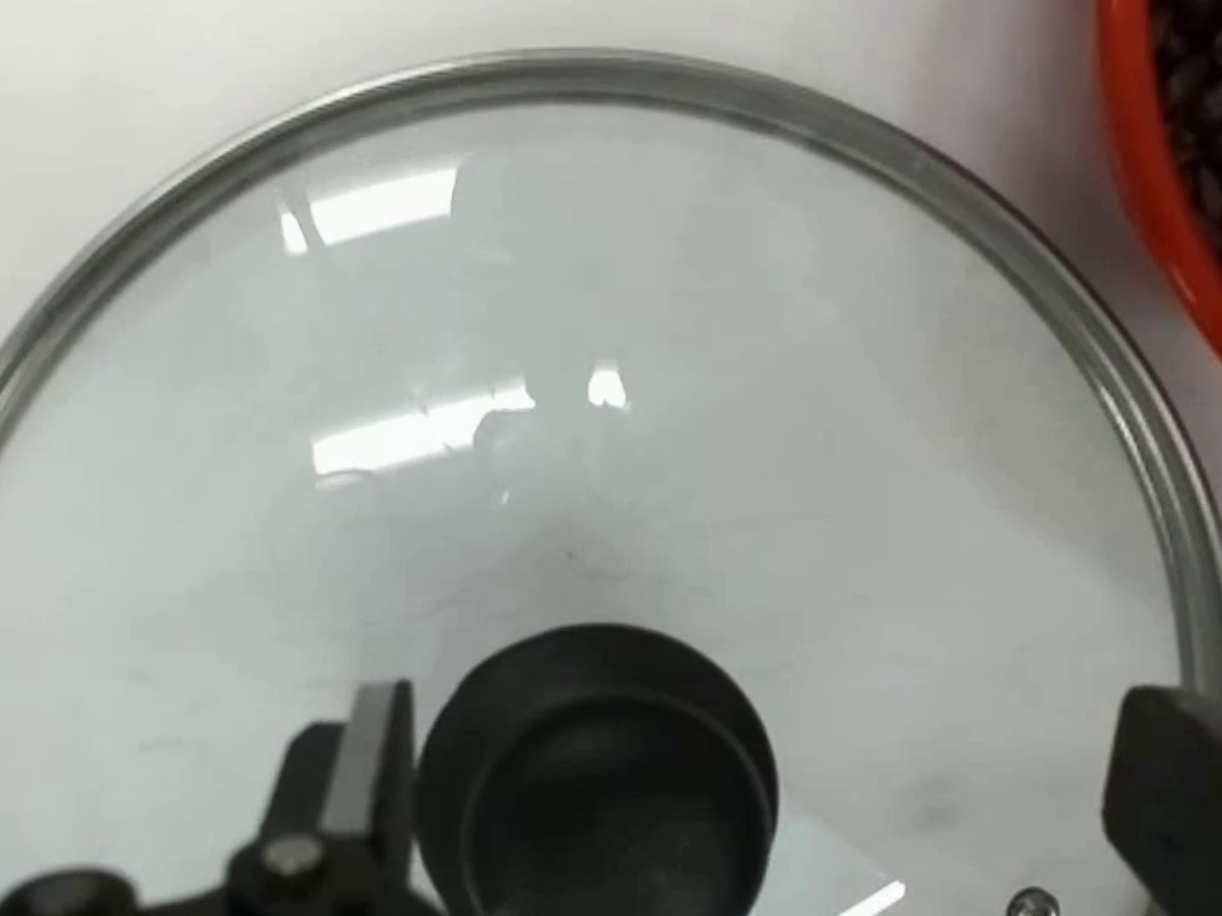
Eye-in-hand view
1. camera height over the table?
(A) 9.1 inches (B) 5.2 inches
A
